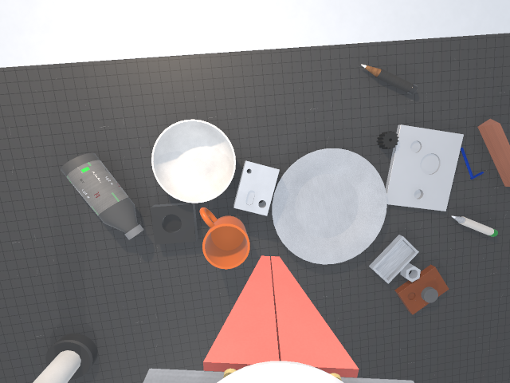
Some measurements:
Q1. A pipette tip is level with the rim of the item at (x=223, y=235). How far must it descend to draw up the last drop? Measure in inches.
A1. roughly 3 inches

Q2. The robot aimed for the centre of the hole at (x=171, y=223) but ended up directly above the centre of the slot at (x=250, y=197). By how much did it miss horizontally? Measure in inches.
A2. roughly 6 inches

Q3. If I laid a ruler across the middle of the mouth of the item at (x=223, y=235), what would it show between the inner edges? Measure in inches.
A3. roughly 3 inches

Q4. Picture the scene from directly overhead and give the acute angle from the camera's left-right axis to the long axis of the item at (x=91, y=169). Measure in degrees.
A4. roughly 56°

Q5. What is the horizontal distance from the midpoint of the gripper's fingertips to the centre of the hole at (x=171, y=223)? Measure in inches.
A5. roughly 6 inches

